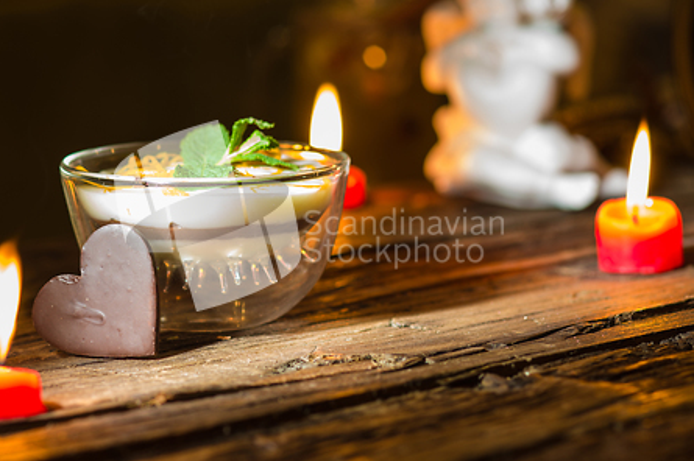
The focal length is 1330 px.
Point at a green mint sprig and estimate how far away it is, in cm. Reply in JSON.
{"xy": [226, 150], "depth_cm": 46.1}
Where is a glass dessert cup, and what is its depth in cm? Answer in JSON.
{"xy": [217, 231], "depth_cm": 43.8}
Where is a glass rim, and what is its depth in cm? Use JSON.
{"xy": [191, 182], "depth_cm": 42.9}
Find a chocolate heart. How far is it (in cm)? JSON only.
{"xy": [103, 299], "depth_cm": 43.9}
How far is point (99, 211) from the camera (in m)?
0.448
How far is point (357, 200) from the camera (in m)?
0.666
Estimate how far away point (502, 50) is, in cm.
67.4
